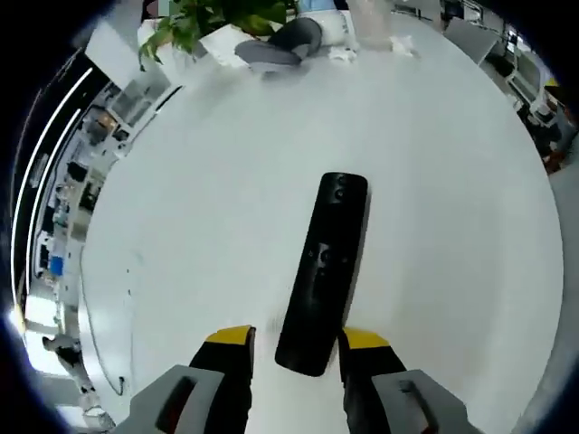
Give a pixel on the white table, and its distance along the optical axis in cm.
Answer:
[181, 226], 19.0 cm

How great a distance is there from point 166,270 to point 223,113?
0.785ft

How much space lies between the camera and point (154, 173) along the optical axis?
251 mm

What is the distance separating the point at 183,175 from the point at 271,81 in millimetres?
202

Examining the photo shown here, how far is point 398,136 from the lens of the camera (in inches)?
6.00

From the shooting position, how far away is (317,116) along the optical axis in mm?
184

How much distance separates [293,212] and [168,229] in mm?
162

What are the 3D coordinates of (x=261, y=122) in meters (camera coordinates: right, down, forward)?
(-0.048, -0.136, 0.204)

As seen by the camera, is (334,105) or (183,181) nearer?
(334,105)

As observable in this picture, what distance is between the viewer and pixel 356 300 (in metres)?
0.12

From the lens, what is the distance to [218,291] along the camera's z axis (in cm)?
15.5

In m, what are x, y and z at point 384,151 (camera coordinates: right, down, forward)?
(0.077, -0.075, 0.152)

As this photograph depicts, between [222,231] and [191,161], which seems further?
[191,161]

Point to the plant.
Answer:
(217, 14)

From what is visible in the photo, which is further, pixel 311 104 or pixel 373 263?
pixel 311 104

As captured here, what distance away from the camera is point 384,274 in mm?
125

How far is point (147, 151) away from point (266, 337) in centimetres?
44.8

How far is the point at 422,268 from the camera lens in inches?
4.65

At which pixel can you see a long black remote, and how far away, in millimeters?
(324,271), 122 millimeters

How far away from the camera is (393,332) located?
11.1 centimetres
